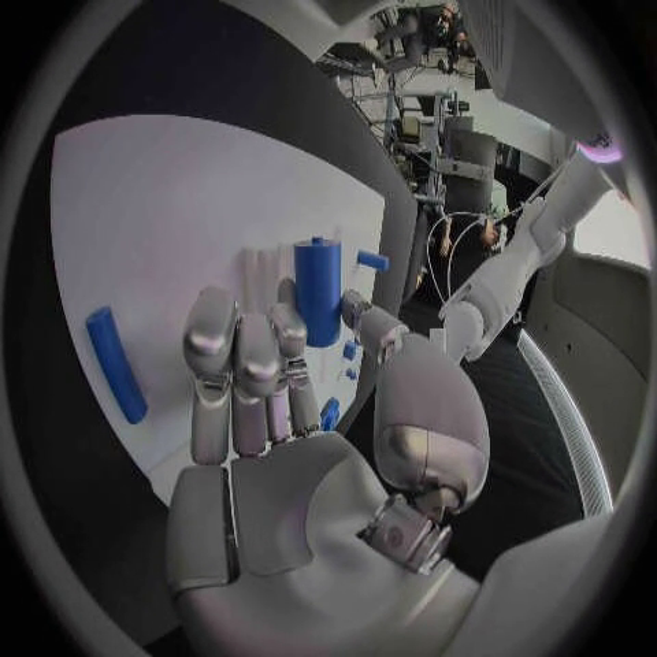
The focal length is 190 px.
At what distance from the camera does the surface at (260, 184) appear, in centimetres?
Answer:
11.0
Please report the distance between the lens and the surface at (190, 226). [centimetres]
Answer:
8.2
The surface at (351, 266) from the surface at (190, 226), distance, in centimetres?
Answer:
19.7
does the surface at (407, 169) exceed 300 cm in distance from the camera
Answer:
No.
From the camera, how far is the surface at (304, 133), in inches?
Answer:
4.9
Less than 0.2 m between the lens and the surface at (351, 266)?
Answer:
No.
